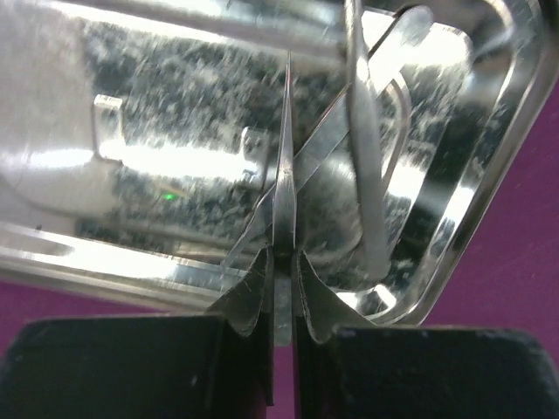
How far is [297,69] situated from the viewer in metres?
0.12

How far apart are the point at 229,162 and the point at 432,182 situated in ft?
0.28

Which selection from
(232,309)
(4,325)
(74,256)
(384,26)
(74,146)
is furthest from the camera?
(4,325)

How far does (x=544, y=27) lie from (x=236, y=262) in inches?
5.80

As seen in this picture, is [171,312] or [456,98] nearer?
[456,98]

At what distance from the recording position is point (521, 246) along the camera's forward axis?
15.3 centimetres

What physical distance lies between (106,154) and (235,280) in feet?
0.27

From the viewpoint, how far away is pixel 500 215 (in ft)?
0.48

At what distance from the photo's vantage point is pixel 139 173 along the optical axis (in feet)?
0.48

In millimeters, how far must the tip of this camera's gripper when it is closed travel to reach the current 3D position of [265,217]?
19

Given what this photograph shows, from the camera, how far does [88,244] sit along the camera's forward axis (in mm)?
165

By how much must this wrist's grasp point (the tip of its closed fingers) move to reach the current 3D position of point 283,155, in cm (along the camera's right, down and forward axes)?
(0.0, -4.2, -1.2)

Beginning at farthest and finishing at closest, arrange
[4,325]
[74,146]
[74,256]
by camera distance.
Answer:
[4,325], [74,256], [74,146]

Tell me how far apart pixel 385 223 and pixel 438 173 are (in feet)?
0.10

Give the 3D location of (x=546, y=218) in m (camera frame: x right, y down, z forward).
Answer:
(0.111, 0.002, 0.145)

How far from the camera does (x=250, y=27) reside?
0.12 meters

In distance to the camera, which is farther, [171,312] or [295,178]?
[171,312]

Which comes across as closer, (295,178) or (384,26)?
(384,26)

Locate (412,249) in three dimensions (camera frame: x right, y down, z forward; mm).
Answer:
(57, 16, 156)

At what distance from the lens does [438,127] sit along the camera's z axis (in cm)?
13.0

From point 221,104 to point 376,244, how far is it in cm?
9.0

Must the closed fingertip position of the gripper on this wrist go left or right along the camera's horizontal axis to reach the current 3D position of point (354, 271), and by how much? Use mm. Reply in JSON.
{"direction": "right", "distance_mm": 34}

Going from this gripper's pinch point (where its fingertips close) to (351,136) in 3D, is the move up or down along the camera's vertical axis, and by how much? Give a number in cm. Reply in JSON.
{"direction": "up", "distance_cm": 4.8}

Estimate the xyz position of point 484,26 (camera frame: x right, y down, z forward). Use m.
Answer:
(0.066, -0.063, 0.113)

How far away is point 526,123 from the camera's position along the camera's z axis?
0.13 metres

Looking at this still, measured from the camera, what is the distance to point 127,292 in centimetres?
17.7

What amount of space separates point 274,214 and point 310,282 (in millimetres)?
50
